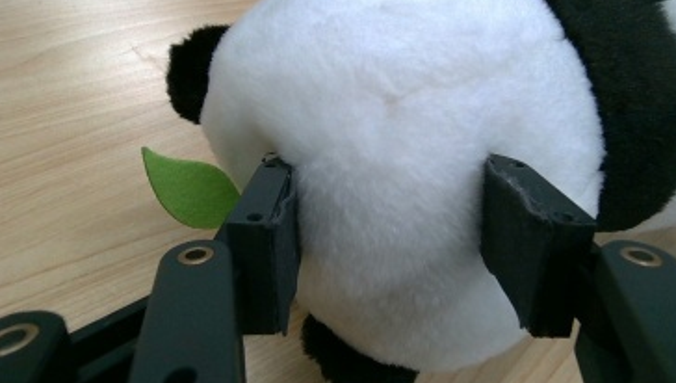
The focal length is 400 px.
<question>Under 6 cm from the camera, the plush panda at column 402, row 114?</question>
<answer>No.</answer>
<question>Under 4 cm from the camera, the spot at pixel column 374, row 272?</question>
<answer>No.</answer>
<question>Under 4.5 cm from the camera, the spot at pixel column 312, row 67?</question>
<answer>No.</answer>
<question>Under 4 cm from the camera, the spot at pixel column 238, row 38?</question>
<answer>No.</answer>
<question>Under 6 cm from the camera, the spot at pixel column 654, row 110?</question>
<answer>No.</answer>
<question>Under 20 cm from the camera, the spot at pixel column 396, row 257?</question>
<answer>Yes.</answer>
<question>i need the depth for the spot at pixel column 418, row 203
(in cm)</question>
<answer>8.6 cm.</answer>
